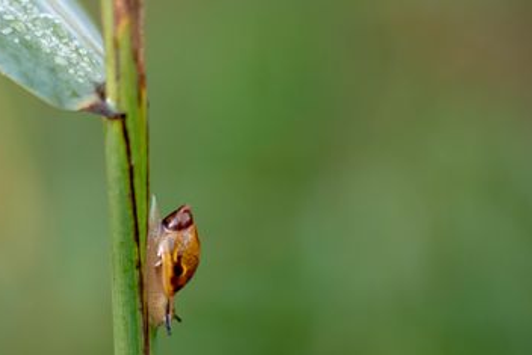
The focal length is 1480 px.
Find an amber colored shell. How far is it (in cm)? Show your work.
Location: (170, 260)
Edges: (159, 325), (179, 207)
Apparent size = √((179 - 159)² + (325 - 207)²) = 120 px
True size ≈ 1.1 cm
Distance = focal length · true size / apparent size = 1480 · 1.1 / 120 = 13.6 cm
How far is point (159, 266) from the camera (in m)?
0.135
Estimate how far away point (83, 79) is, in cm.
12.7
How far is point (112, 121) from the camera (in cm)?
12.3
